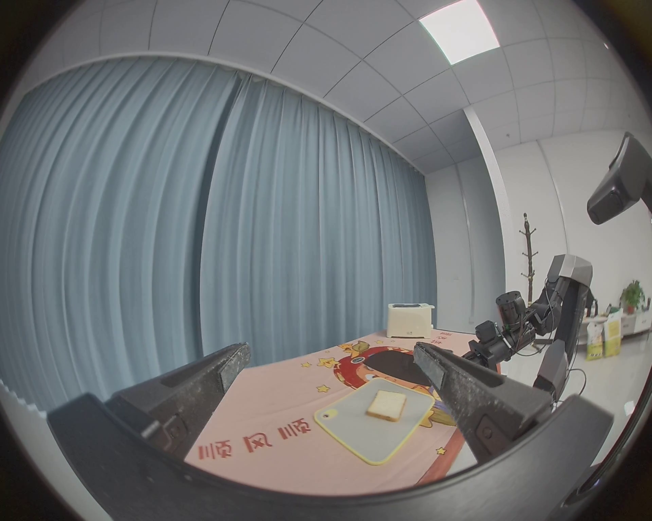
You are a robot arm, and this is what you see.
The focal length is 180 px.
Operator: At what distance from the camera does the spot at pixel column 214, row 277 appear? Write numbers in words.
Robot: Three feet
Operator: I need to know which of the spot at pixel column 254, row 135 and the spot at pixel column 393, row 297 is farther from the camera.
Robot: The spot at pixel column 393, row 297
Operator: which one closer to camera, the spot at pixel column 276, row 360 or the spot at pixel column 409, row 180?
Robot: The spot at pixel column 276, row 360
Operator: Am I right that the spot at pixel column 349, row 256 is closer to the camera than the spot at pixel column 479, row 251, or not?
Robot: Yes
